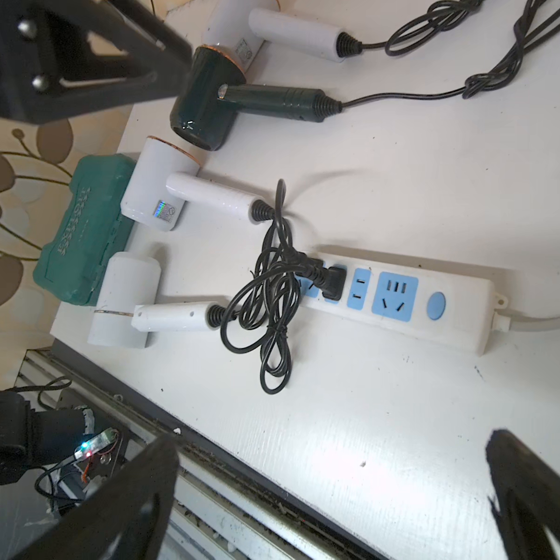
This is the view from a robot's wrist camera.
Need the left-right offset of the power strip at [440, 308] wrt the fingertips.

Right 8.2 centimetres.

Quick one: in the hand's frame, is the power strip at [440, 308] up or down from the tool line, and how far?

Down 3.5 centimetres.

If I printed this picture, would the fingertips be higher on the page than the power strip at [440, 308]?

No.

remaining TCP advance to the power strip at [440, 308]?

Approx. 13.3 centimetres.

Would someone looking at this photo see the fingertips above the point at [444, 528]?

Yes.

